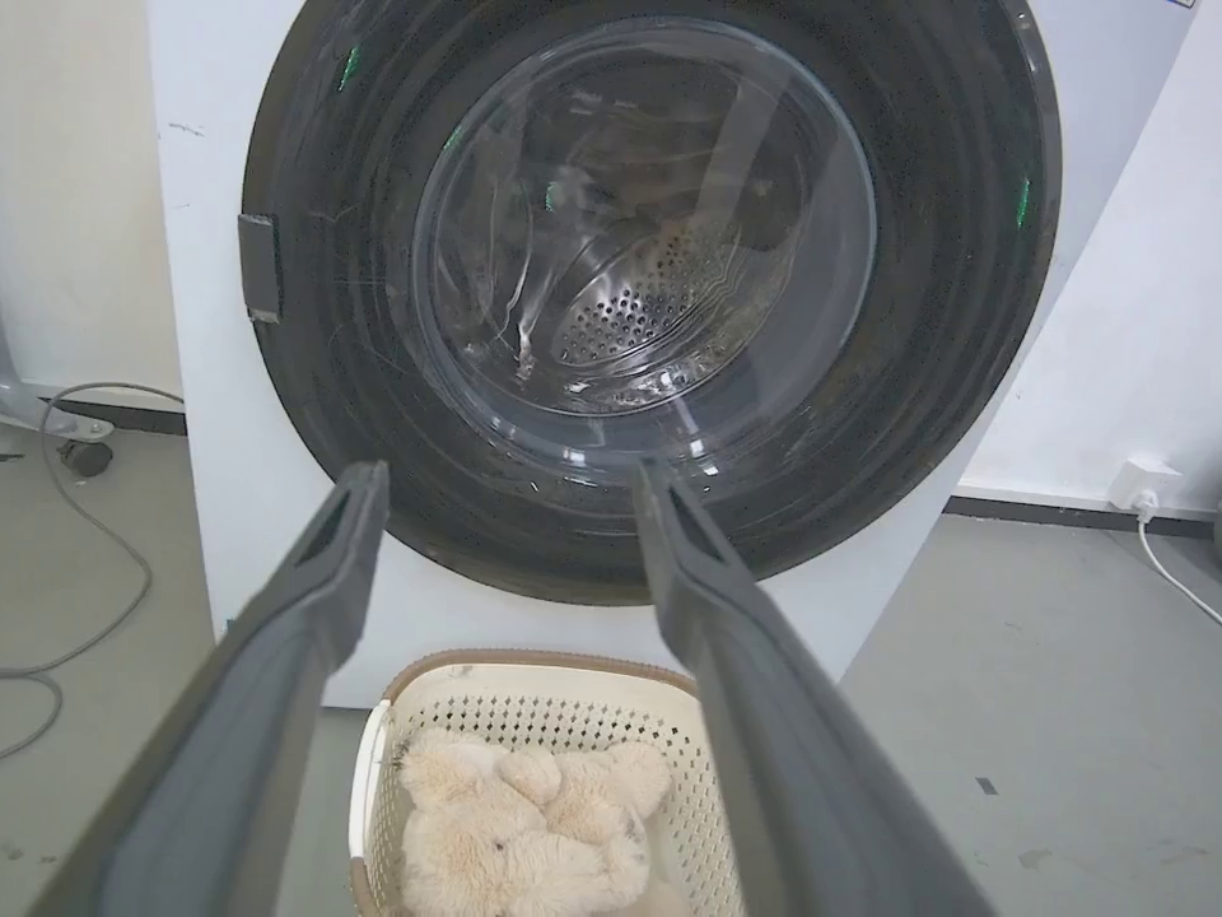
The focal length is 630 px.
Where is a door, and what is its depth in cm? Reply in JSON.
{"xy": [325, 191], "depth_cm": 35.5}
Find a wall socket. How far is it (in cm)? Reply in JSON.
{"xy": [1138, 482], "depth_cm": 115.7}
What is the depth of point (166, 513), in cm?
89.1
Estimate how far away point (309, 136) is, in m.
0.335
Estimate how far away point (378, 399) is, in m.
0.428
